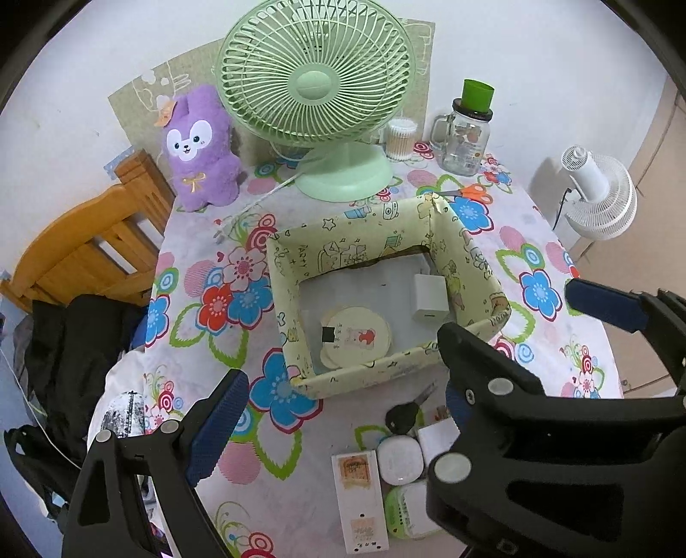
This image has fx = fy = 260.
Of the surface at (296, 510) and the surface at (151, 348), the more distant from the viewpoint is the surface at (151, 348).
